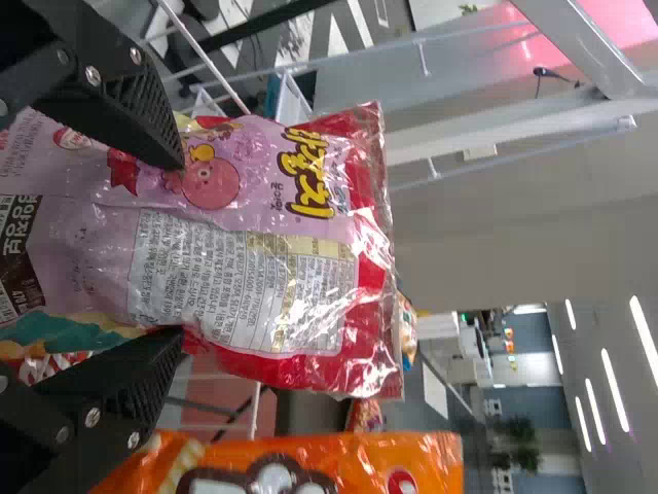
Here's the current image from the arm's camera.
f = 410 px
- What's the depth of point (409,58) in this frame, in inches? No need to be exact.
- The depth is 73in.
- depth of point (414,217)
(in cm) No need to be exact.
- The depth is 148cm.
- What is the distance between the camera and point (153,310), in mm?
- It's about 143mm away.
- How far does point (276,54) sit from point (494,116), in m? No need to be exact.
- 2.78m or so.
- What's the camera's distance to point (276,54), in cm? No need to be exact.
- 271cm from the camera.
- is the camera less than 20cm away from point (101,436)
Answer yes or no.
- yes
